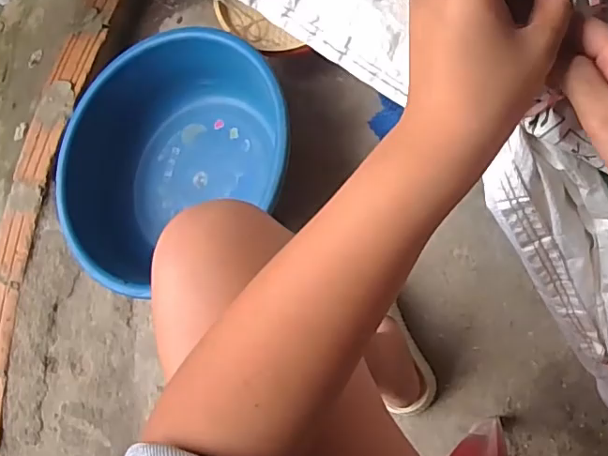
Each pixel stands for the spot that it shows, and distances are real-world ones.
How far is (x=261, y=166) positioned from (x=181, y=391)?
0.66m

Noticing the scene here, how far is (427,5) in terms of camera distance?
0.25 m

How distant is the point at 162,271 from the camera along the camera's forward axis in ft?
1.25

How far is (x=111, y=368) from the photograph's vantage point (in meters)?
0.94

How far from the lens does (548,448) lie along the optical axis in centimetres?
73.5

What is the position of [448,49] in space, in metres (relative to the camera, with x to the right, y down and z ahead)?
(0.062, -0.079, 0.242)

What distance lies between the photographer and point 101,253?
3.231 ft

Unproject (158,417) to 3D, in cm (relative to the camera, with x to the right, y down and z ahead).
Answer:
(-8.5, 10.2, 30.4)

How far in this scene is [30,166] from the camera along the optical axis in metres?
0.99

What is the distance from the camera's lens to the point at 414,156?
259 mm

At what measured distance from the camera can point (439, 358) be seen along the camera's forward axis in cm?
79.1

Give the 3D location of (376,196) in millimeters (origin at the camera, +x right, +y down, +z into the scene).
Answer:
(33, -15, 267)

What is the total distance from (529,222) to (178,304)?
251mm

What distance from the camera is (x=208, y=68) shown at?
94.1cm
